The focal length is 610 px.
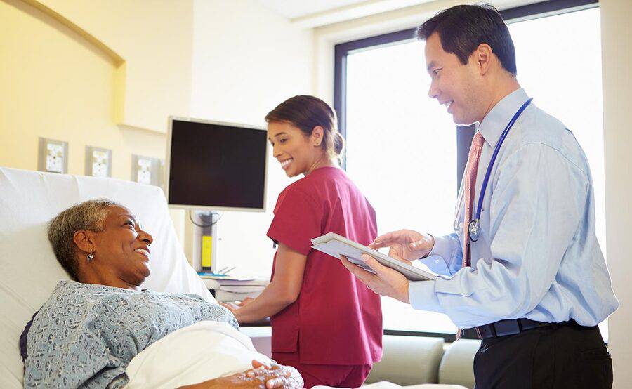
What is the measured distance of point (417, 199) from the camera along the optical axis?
13.6ft

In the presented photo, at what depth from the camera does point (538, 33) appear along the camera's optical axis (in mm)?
3811

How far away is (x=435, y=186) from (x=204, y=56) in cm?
171

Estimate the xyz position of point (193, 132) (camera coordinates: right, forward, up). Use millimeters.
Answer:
(-592, 2951, 300)

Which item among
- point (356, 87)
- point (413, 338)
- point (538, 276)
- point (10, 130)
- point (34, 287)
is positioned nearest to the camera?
point (538, 276)

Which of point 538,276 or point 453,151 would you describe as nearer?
point 538,276

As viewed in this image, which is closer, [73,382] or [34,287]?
[73,382]

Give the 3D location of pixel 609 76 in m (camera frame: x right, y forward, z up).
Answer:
(1.58, 3.28, 0.63)

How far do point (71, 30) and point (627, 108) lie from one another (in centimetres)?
281

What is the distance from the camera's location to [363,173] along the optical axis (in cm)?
446

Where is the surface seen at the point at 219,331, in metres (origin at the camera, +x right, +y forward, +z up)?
(-0.24, 1.53, -0.34)

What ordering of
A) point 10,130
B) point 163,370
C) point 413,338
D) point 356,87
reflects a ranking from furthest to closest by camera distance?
point 356,87 > point 413,338 > point 10,130 > point 163,370

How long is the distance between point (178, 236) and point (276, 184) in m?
0.95

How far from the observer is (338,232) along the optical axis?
1963 mm

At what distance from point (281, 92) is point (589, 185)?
121 inches

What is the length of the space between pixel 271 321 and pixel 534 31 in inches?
109

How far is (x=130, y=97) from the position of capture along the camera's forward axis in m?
3.01

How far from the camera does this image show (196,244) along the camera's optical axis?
3.03 meters

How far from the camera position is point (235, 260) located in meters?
3.71

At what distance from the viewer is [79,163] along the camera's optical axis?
2.79 meters

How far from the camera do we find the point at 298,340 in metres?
1.91

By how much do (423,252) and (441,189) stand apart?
2494 mm

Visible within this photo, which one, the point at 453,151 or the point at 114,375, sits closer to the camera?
the point at 114,375
